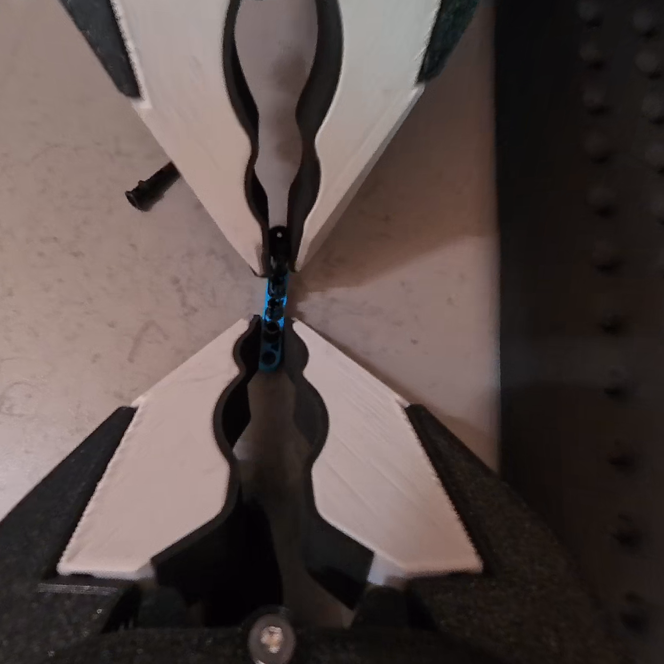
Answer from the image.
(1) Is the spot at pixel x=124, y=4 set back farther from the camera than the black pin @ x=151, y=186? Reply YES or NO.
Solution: NO.
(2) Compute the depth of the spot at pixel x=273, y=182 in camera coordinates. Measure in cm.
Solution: I'd say 17.3 cm.
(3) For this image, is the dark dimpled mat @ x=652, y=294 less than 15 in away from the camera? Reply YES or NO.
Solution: YES.
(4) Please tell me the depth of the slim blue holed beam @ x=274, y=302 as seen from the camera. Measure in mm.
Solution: Depth: 148 mm.
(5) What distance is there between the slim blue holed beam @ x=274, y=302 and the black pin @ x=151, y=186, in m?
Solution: roughly 0.066 m
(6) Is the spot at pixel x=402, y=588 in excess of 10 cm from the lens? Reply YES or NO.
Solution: NO.
